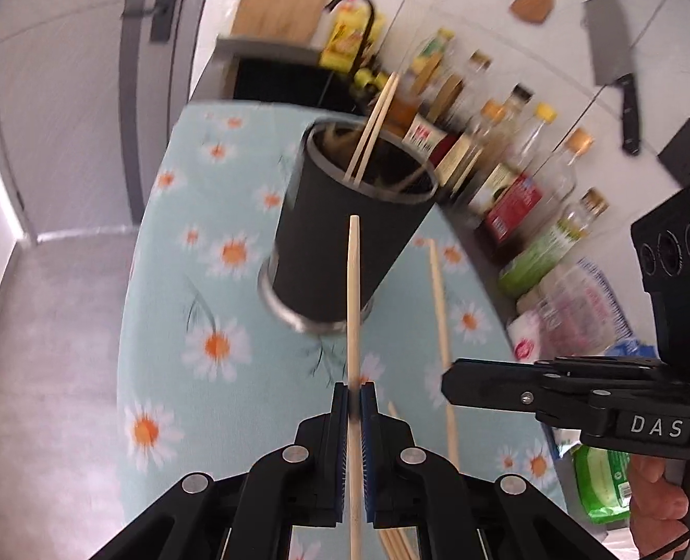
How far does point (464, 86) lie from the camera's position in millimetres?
446

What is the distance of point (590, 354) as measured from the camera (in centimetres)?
27.3

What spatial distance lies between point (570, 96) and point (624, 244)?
0.814ft

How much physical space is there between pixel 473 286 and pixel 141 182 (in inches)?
51.42

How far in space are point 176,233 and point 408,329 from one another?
0.276m

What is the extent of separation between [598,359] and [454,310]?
0.250 m

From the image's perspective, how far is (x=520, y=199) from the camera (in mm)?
411

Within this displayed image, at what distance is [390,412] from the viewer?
0.273 meters

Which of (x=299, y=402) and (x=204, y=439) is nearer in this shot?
(x=204, y=439)

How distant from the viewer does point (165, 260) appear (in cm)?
29.4

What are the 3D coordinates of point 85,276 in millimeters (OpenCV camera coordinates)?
(-1150, -52, 1090)

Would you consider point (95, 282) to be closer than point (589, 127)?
No

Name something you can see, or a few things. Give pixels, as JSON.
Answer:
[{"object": "black holder cup", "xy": [345, 240]}]

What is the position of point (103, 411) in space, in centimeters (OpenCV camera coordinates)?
(-86.5, 43.5, 82.8)

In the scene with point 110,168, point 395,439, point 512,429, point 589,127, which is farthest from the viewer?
point 110,168

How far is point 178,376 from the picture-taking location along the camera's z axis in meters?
0.233

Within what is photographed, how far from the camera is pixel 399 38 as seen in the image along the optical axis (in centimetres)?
79.0

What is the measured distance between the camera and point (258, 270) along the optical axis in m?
0.324
